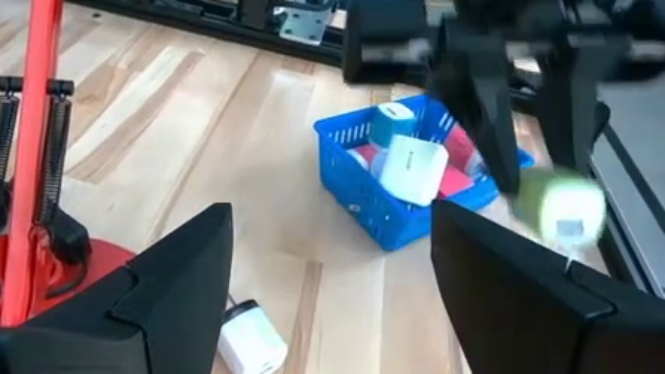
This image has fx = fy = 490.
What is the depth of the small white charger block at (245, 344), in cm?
26.6
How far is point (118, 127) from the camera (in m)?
0.429
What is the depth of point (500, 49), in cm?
24.7
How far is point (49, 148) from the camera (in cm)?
22.0
